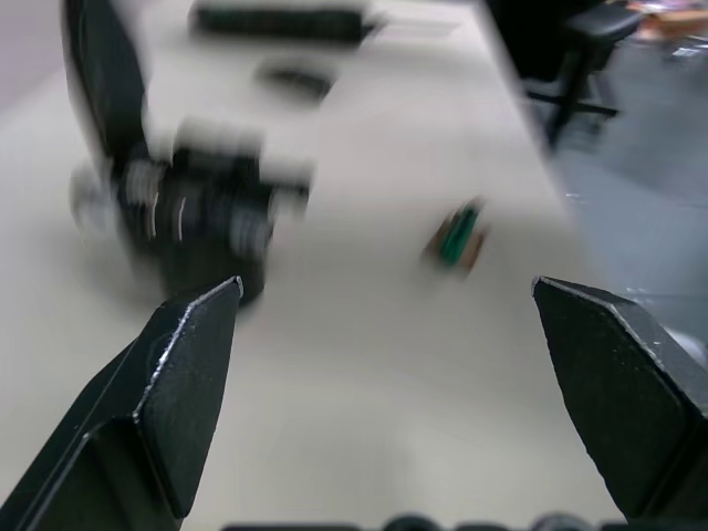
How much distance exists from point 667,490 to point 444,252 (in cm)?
17.2

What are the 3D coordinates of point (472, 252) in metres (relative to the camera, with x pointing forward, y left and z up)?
(0.236, -0.066, 0.006)

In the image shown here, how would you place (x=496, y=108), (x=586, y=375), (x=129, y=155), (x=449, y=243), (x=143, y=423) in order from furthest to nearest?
(x=496, y=108) > (x=449, y=243) > (x=129, y=155) > (x=586, y=375) > (x=143, y=423)

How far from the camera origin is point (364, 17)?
424 millimetres

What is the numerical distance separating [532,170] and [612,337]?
0.257m

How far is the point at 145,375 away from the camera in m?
0.061

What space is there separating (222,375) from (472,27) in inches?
21.52

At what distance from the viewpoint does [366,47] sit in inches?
17.18

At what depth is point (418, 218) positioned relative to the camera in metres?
0.254

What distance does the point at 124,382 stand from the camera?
6.0cm

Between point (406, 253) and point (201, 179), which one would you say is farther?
point (406, 253)

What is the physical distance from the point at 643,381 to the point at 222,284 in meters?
0.078

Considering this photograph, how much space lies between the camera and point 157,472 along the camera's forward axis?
0.061 meters

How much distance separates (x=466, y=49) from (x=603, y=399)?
462mm

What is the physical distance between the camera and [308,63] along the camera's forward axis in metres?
0.394

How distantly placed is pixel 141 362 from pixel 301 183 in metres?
0.118

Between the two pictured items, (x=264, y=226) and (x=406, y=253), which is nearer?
(x=264, y=226)

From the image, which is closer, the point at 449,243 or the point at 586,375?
the point at 586,375

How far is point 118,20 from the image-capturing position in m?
0.128

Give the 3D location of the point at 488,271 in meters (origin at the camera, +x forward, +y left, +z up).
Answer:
(0.229, -0.072, -0.004)

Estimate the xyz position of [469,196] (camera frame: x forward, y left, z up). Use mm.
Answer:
(274, -75, 43)

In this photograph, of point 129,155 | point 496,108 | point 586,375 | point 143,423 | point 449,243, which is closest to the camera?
point 143,423

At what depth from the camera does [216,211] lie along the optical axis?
0.512 ft
